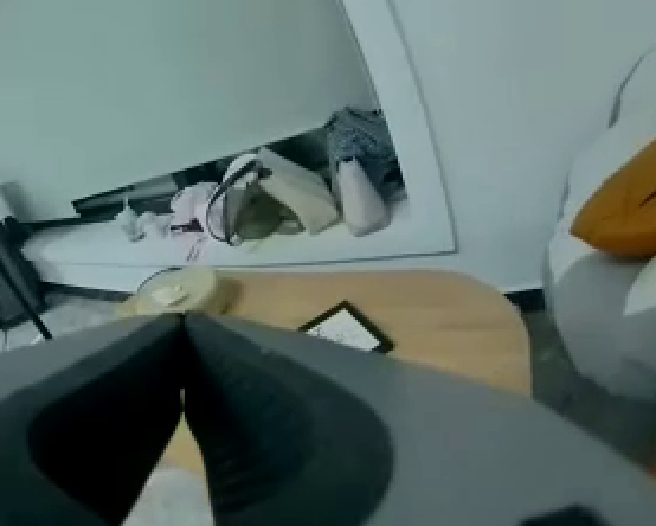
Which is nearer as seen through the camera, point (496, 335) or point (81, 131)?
point (496, 335)

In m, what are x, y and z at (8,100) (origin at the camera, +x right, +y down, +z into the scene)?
(-1.696, -0.794, 1.261)

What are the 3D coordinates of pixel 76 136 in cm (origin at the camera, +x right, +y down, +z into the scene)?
(-117.2, -55.5, 133.3)

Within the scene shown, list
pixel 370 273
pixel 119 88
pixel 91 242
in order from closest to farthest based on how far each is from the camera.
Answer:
pixel 370 273, pixel 119 88, pixel 91 242

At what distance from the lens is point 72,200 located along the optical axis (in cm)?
164.8

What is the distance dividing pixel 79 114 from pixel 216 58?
80.7 cm

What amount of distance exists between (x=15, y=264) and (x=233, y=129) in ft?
5.89

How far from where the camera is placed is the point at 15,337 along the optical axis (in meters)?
1.70

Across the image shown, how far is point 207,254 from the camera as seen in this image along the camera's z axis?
4.170 feet

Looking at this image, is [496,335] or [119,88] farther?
[119,88]

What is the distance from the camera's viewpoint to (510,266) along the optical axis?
1.05m

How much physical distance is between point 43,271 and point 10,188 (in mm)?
649

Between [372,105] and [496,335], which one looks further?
[372,105]

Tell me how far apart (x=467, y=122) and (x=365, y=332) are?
20.20 inches

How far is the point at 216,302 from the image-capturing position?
0.81m

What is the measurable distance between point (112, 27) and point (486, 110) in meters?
1.26

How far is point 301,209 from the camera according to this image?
3.455 feet

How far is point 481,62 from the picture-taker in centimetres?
72.1

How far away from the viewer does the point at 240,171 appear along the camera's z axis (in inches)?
45.73

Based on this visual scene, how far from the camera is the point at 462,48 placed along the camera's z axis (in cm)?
70.7

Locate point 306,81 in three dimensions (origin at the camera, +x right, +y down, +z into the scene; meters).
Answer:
(-0.039, -0.555, 1.042)

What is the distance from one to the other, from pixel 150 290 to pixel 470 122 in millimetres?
854

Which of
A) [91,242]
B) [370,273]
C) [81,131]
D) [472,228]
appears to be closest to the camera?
[370,273]
